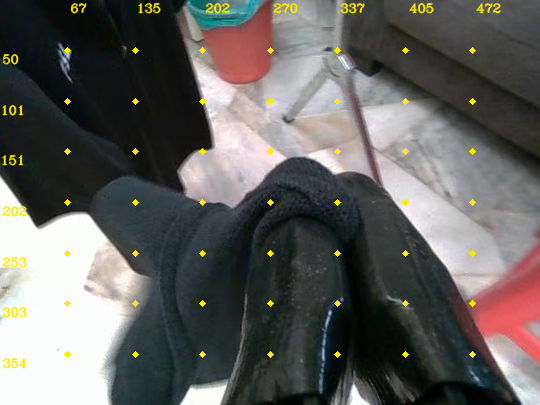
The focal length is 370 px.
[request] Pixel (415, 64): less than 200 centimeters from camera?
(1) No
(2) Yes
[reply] 2
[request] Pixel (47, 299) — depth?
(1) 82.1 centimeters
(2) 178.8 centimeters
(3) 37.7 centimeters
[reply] 1
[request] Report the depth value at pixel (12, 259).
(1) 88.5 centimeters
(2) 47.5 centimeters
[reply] 1
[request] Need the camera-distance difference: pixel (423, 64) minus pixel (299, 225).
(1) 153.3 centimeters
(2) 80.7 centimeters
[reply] 2
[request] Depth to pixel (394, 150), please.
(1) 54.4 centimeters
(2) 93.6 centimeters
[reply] 2
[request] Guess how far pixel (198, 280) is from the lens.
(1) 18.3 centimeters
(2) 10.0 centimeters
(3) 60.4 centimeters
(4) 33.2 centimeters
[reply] 2
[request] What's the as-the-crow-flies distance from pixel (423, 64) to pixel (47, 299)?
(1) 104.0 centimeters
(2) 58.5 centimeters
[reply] 1
